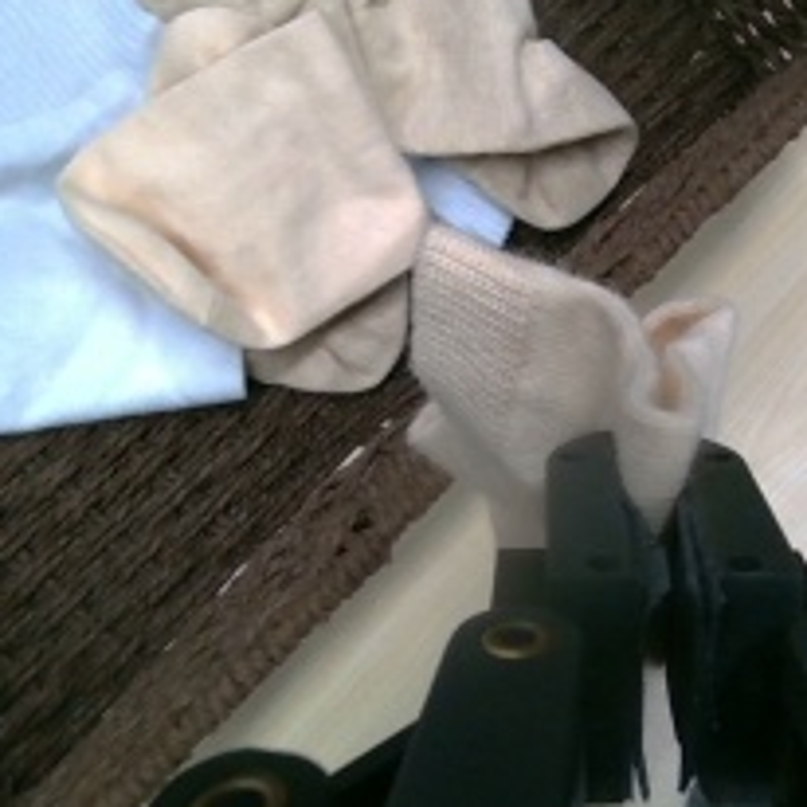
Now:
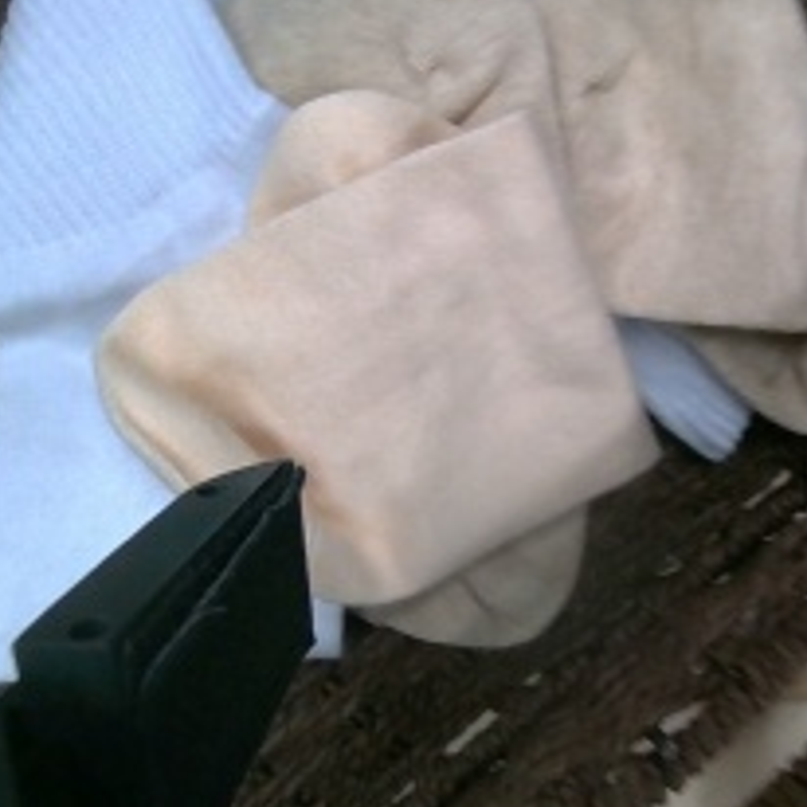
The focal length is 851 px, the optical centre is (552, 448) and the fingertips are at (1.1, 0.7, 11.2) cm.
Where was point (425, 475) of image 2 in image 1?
[286, 258]
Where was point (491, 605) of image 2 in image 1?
[346, 361]
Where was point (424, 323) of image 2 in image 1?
[273, 155]
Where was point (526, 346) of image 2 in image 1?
[344, 169]
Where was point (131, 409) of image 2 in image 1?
[86, 217]
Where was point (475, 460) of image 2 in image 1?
[319, 247]
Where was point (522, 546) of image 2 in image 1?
[364, 319]
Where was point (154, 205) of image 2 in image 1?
[81, 97]
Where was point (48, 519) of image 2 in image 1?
[32, 314]
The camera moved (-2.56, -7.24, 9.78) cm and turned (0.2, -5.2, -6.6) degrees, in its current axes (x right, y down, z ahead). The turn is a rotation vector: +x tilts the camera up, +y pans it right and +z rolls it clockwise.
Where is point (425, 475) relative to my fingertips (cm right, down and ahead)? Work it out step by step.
Same point in image 1: (286, 258)
Lens distortion: small
Without the rotation = (286, 258) rotated by (-0.2, 5.2, 6.6) degrees = (391, 241)
Shift in y = 241 - 475 = -234 px
Pixels from centre = 241 - 448 = -207 px
Depth = (focal length * move down - pixels from centre * move ahead) / shift = (851 * (-7.24) - (-207) * 9.78) / (-234) = (-6161.24 - (-2024.46)) / (-234) = -4136.78 / (-234) = 17.7 cm
Right of the camera = (x - centre x) * depth / focal length = (425 - 552) * 17.7 / 851 = -2.6 cm
Down from the camera = (y - centre y) * depth / focal length = (475 - 448) * 17.7 / 851 = 0.6 cm
From the fingertips = (right, down, depth) - fingertips = (-2.6, 0.6, 17.7) - (1.1, 0.7, 11.2) = (-3.7, -0.1, 6.5) cm
Between the fingers? no
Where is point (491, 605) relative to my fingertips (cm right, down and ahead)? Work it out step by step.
Same point in image 1: (346, 361)
Lens distortion: small
Without the rotation = (346, 361) rotated by (-0.2, 5.2, 6.6) degrees = (437, 347)
Shift in y = 347 - 605 = -258 px
Pixels from centre = 347 - 448 = -101 px
Depth = (focal length * move down - pixels from centre * move ahead) / shift = (851 * (-7.24) - (-101) * 9.78) / (-258) = (-6161.24 - (-987.78)) / (-258) = -5173.46 / (-258) = 20.1 cm
Right of the camera = (x - centre x) * depth / focal length = (491 - 552) * 20.1 / 851 = -1.4 cm
Down from the camera = (y - centre y) * depth / focal length = (605 - 448) * 20.1 / 851 = 3.7 cm
From the fingertips = (right, down, depth) - fingertips = (-1.4, 3.7, 20.1) - (1.1, 0.7, 11.2) = (-2.5, 3.0, 8.9) cm
Between the fingers? no
